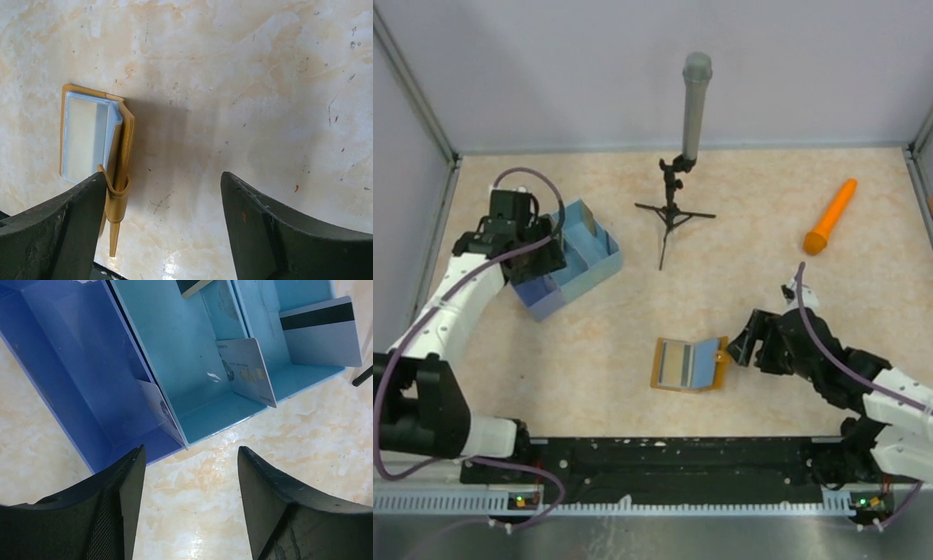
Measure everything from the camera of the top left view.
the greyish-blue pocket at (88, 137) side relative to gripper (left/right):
Left
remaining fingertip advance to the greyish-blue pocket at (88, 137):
8.3 cm
